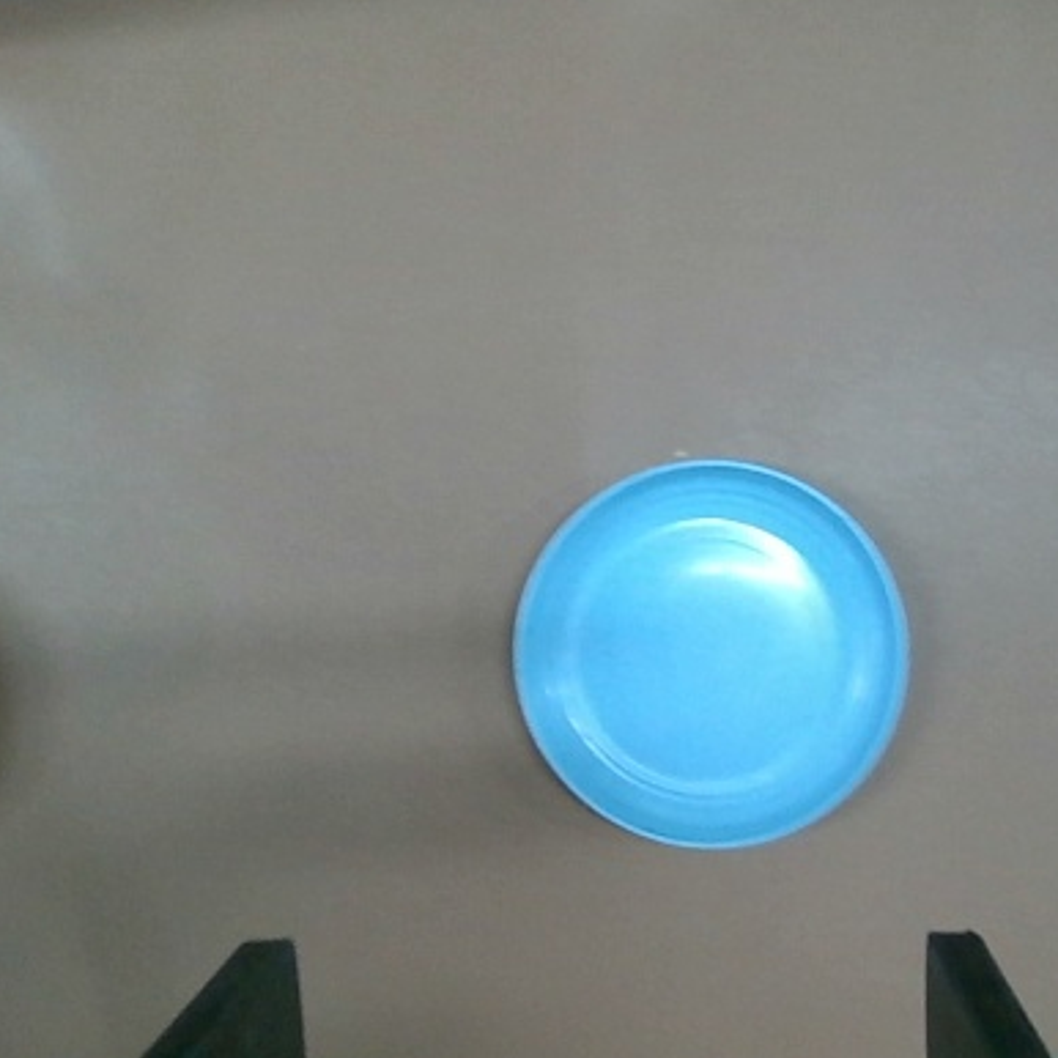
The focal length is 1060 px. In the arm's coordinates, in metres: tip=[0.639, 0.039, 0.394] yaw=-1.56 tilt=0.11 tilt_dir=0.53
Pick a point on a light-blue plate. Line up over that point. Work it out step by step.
Light-blue plate: pixel (711, 642)
Where the gripper would land: (698, 666)
Error right in the picture ≈ 0.007 m
Error up in the picture ≈ 0.012 m
Picture right, in the arm's axes = (cos(yaw), sin(yaw)) = (cos(-1.56), sin(-1.56)) = (0.011, -1.000)
Picture up, in the arm's axes = (-sin(yaw), cos(yaw)) = (1.000, 0.011)
Move = error right × picture right + error up × picture up = 0.007 × (0.011, -1.000) + 0.012 × (1.000, 0.011) = (0.012, -0.007) m
Target = tip + move = (0.639, 0.039) + (0.012, -0.007) = (0.651, 0.032) m
Distance to move = √(0.012² + (-0.007)²) = 0.014 m
Lined up before the move (within 0.02 m)? 0.014 < 0.02, so yes
